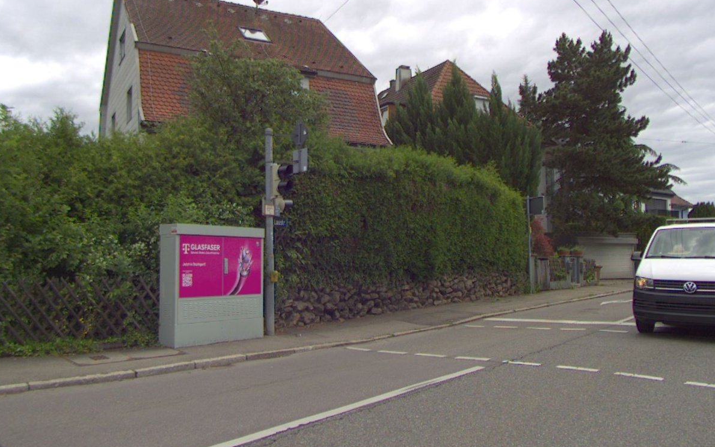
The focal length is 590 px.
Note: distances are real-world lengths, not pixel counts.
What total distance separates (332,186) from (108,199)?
4.57m

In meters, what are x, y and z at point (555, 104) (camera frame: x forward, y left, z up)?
(31.93, -10.18, 5.93)

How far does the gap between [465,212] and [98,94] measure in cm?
1944

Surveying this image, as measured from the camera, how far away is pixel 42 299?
8.40 m

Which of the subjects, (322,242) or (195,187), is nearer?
(195,187)

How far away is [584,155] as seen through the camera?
106 ft

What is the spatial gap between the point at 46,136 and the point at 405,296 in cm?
936

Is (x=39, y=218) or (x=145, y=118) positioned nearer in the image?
(x=39, y=218)

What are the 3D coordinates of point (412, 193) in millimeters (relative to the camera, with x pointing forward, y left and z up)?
(14701, -1317, 701)

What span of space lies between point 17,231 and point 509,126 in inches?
754

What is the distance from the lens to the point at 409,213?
1478 cm

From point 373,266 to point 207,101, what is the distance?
17.5ft

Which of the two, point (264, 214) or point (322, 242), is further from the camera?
point (322, 242)

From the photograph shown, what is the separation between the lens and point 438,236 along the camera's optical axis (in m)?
16.2

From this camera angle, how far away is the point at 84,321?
8818 mm

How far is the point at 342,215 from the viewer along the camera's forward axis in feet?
42.1

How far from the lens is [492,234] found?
758 inches

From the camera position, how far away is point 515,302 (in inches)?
652

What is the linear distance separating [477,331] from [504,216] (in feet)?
31.3

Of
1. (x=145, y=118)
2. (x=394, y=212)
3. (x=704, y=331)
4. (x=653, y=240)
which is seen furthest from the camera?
(x=145, y=118)

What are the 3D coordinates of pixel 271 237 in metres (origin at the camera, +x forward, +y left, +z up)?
(11.51, 1.70, -0.27)

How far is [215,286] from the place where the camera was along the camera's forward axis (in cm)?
983

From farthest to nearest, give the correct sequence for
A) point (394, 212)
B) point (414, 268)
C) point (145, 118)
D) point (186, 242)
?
point (145, 118) → point (414, 268) → point (394, 212) → point (186, 242)
